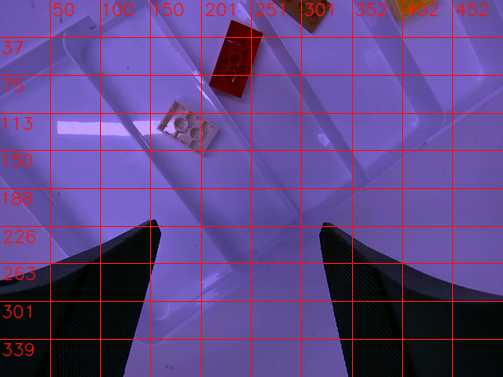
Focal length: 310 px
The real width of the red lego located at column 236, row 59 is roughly 1.3 inches.
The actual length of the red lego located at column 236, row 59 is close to 2.5 inches.
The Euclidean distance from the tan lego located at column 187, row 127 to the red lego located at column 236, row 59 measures 3.1 inches.
